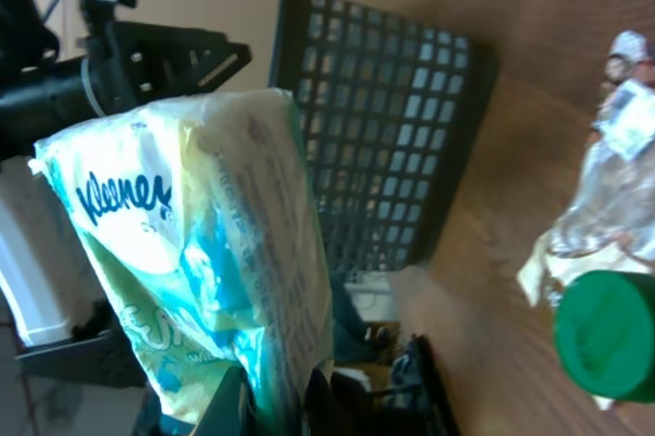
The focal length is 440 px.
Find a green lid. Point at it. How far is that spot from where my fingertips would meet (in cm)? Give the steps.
Where the fingertips would meet: pixel (288, 391), depth ≈ 9.5 cm
Green lid: pixel (626, 333), depth ≈ 20.8 cm
Forward = object depth - fingertip depth = 20.8 - 9.5 = 11.3 cm
Right of the fingertips ≈ 16.2 cm
Down from the fingertips ≈ 1.4 cm
Straight-line distance = sqrt(forward^2 + right^2 + down^2) = sqrt(11.3^2 + 16.2^2 + 1.4^2) = 19.8 cm
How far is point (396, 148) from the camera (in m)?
0.569
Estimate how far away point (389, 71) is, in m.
0.516
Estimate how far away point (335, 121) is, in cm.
54.3
